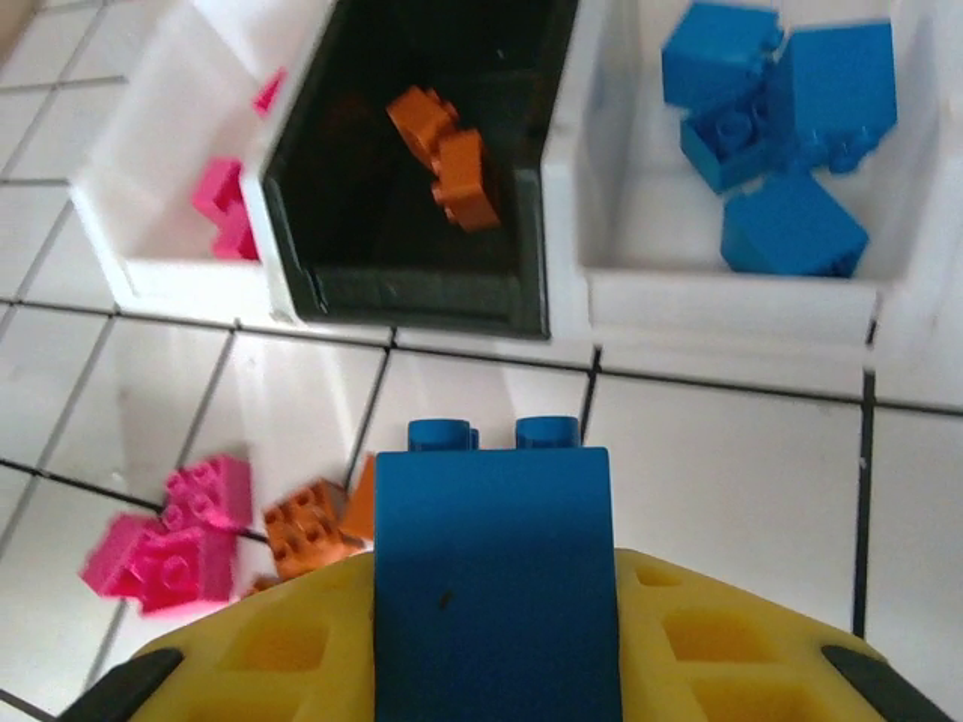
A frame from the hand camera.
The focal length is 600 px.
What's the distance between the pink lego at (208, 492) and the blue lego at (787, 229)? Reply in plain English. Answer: Roughly 0.260 m in a straight line.
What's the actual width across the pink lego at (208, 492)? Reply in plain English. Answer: Looks like 0.035 m.
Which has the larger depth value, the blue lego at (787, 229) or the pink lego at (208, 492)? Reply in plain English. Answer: The pink lego is deeper.
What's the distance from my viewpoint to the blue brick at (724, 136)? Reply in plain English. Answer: Around 0.245 m.
